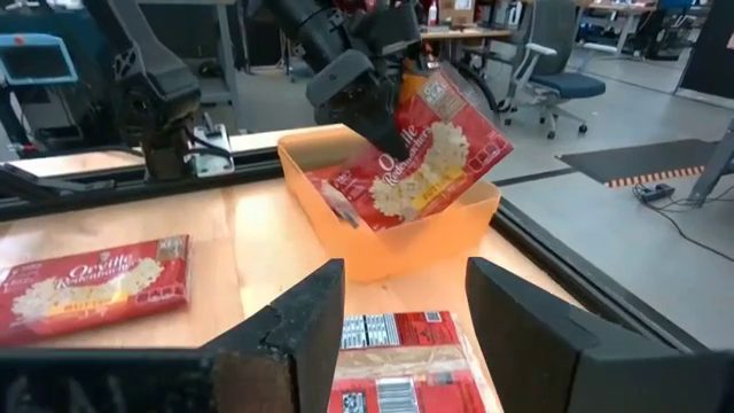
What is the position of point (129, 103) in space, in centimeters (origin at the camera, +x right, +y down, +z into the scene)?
(-27.8, -12.1, 42.4)

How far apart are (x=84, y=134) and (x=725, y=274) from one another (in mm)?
3449

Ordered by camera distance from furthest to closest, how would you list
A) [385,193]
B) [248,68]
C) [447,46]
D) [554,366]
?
[248,68] > [447,46] > [385,193] > [554,366]

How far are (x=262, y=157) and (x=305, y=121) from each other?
2.478m

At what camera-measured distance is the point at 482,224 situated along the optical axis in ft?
1.309

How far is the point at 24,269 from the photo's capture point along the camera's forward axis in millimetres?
350

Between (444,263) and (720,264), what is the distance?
2.039 metres

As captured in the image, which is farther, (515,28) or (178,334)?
(515,28)

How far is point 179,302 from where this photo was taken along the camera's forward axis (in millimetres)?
325

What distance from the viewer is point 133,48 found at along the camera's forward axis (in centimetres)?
41.1

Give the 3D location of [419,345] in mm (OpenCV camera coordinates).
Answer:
(40, 111, 296)

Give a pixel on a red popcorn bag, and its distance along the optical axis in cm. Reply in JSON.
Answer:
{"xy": [442, 162], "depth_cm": 34.7}

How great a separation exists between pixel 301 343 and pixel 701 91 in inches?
209.16

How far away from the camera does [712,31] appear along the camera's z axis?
3.746 meters

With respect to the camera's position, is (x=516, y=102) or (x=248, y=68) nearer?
(x=516, y=102)

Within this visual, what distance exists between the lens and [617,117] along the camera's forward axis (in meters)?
3.478

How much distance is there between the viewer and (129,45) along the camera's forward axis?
411 mm

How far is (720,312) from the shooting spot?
1.455 meters
